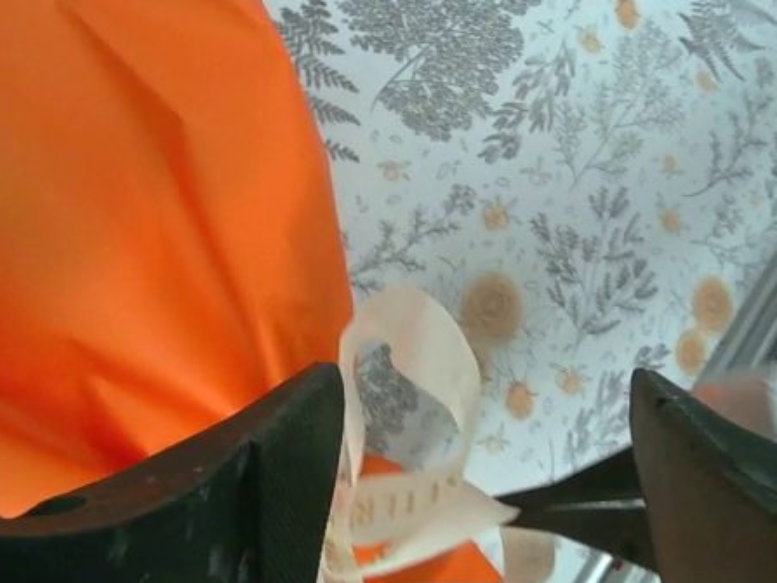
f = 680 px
To align with the stationary gripper, must the cream ribbon at pixel (421, 514) move right?
=> yes
in this photo, which way does the cream ribbon at pixel (421, 514) have to slide to end up at the creased orange paper at pixel (134, 247): right or left?
=> left
Relative to where the creased orange paper at pixel (134, 247) is in the frame, is the cream ribbon at pixel (421, 514) up or down?
=> down
